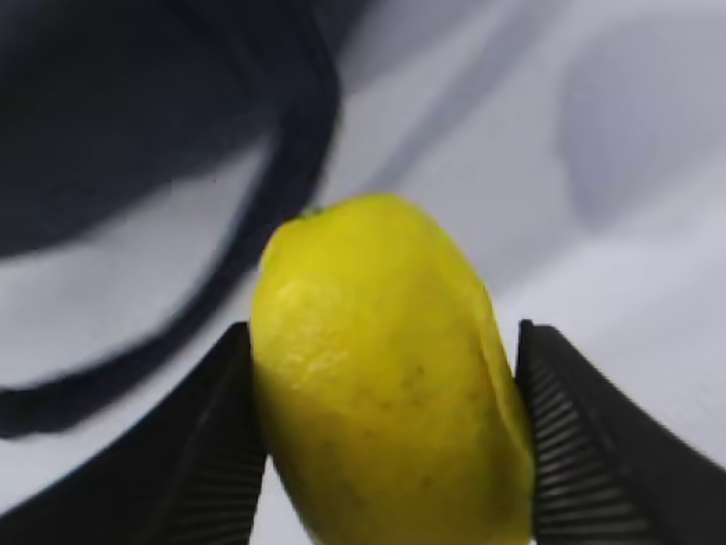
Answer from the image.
Please compute the straight-line distance between the surface at 110,329 and the lemon at 386,395. Use centimetres. 19.5
The surface at 420,92 farther than the lemon at 386,395 by in centimetres? 15.5
Which is farther away in this picture, the surface at 393,350 or the surface at 613,312? surface at 613,312
Compute the depth of the surface at 605,485 in camera coordinates. Use centimetres. 7.6
Given 20 cm, is the surface at 110,329 nearer the camera than that? No
depth from camera for the surface at 448,112
Use centimetres. 25.4
Give the depth of the surface at 512,130 relative to the camera. Use centimetres. 24.9
Compute the norm of the vector from the surface at 613,312 to the surface at 393,350. Use centimetres. 16.2
